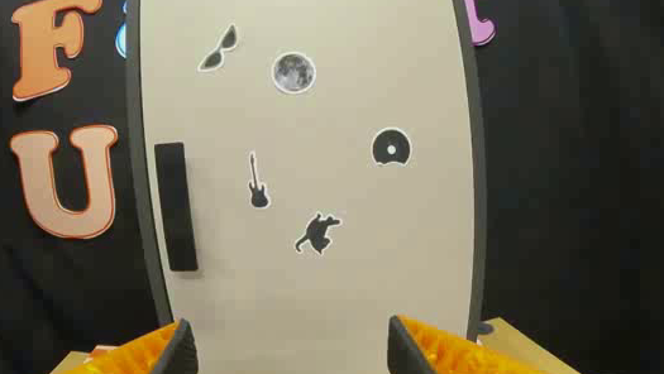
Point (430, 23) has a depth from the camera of 41.2 centimetres.
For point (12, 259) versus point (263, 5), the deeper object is point (12, 259).
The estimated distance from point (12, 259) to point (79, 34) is 70.2 centimetres.
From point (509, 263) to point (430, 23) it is 88.4 centimetres.
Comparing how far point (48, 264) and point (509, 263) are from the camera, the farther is point (509, 263).
